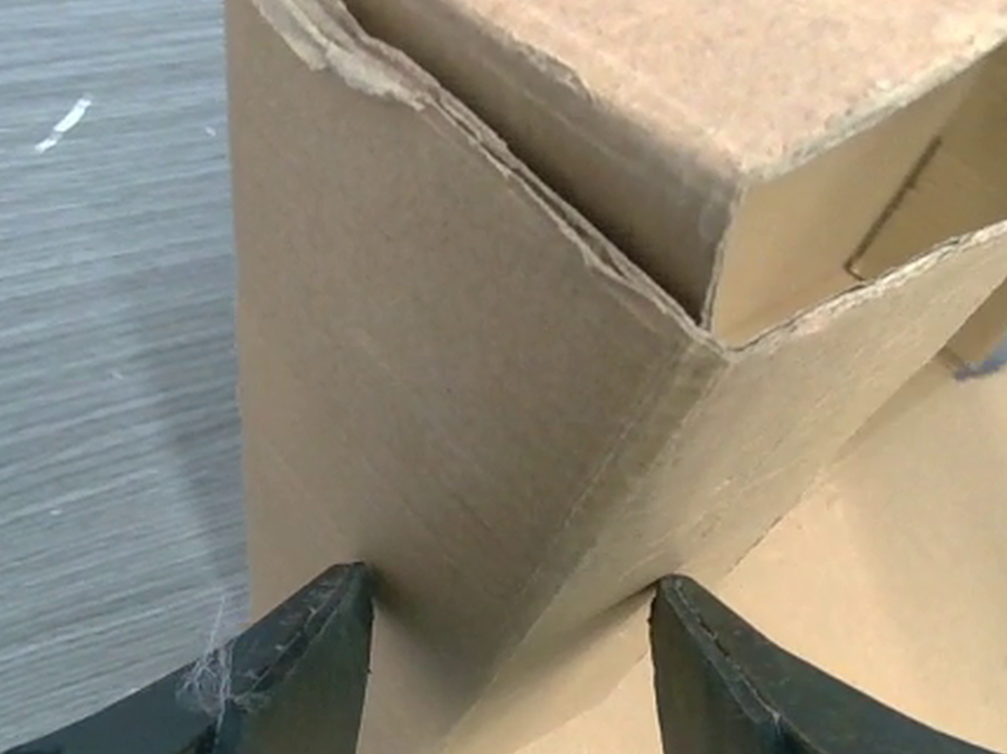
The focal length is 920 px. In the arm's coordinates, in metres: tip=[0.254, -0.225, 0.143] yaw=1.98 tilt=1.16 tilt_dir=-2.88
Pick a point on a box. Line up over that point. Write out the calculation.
Box: pixel (617, 204)
Where the gripper would land: (503, 581)
Gap right in the picture ≈ -0.018 m (as if seen from straight overhead; perspective puts the point's pixel right of the landing spot)
Gap up in the picture ≈ 0.019 m
Picture right, in the arm's axes = (cos(yaw), sin(yaw)) = (cos(1.98), sin(1.98)) = (-0.398, 0.917)
Picture up, in the arm's axes = (-sin(yaw), cos(yaw)) = (-0.917, -0.398)
Move = gap right × picture right + gap up × picture up = -0.018 × (-0.398, 0.917) + 0.019 × (-0.917, -0.398) = (-0.010, -0.024) m
New position = tip + move = (0.254, -0.225) + (-0.010, -0.024) = (0.244, -0.249) m
Length of the move = √((-0.010)² + (-0.024)²) = 0.026 m
Lined up before the move (within 0.02 m)? 0.026 ≥ 0.02, so no
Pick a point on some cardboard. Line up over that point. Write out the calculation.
Cardboard: pixel (975, 567)
Where the gripper would land: (503, 581)
Gap right in the picture ≈ 0.232 m
Gap up in the picture ≈ 0.035 m
Picture right, in the arm's axes = (cos(yaw), sin(yaw)) = (cos(1.98), sin(1.98)) = (-0.398, 0.917)
Picture up, in the arm's axes = (-sin(yaw), cos(yaw)) = (-0.917, -0.398)
Move = gap right × picture right + gap up × picture up = 0.232 × (-0.398, 0.917) + 0.035 × (-0.917, -0.398) = (-0.124, 0.199) m
New position = tip + move = (0.254, -0.225) + (-0.124, 0.199) = (0.130, -0.026) m
Length of the move = √((-0.124)² + 0.199²) = 0.234 m
Lined up before the move (within 0.02 m)? 0.234 ≥ 0.02, so no
